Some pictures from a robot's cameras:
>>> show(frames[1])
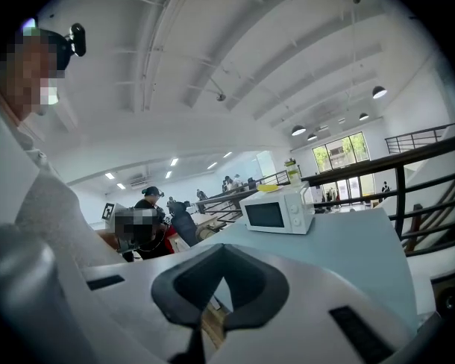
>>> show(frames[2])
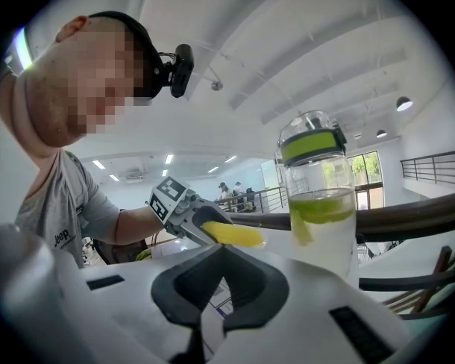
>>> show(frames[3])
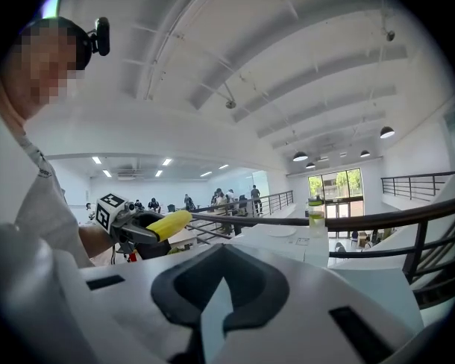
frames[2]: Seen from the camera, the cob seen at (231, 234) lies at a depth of 22 centimetres.
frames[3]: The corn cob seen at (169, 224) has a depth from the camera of 22 centimetres.
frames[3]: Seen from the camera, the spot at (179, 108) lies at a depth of 230 centimetres.
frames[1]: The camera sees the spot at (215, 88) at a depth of 239 centimetres.
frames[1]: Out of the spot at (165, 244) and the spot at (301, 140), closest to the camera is the spot at (165, 244).
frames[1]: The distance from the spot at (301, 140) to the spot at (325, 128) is 148 centimetres.
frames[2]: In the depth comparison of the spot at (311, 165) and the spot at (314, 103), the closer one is the spot at (311, 165).
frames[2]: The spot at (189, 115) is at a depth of 245 centimetres.
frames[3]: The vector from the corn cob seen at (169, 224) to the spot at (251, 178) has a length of 551 centimetres.
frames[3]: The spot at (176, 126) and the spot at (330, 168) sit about 707 centimetres from each other.
